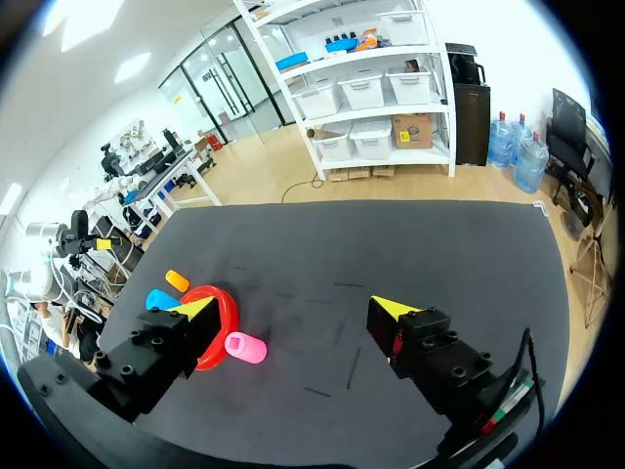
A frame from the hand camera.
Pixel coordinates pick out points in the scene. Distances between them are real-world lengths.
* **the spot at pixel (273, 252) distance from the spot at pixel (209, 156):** 387.3 centimetres.
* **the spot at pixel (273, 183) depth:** 215.6 centimetres.
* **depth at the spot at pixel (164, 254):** 59.3 centimetres.
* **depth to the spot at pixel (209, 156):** 356.2 centimetres.
